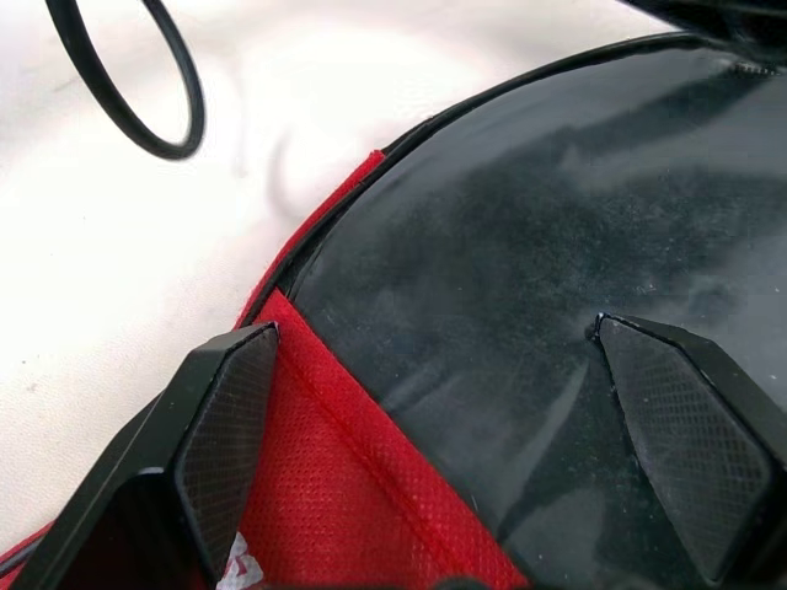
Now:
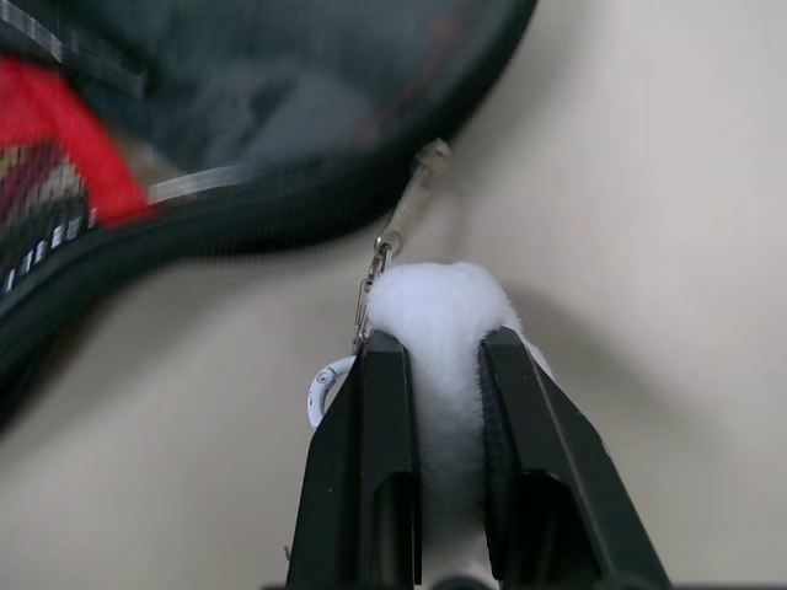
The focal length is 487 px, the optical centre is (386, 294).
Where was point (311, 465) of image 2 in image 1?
on the gripper
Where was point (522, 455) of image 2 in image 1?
on the gripper
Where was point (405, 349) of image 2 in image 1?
moved
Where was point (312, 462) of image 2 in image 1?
on the gripper
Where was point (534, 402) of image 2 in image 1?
on the gripper
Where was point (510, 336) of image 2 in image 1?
on the gripper
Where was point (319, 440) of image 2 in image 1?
on the gripper
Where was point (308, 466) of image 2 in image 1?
on the gripper
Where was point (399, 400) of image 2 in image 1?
on the gripper
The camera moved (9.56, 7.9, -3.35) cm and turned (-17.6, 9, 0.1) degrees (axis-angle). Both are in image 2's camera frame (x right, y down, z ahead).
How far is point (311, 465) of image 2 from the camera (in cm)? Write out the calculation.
Same point in image 1: it moves with the camera, so can't triangulate
Depth by eye ≈ 6.3 cm
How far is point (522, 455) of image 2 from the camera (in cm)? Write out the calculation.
Same point in image 1: it moves with the camera, so can't triangulate
Depth by eye ≈ 6.0 cm
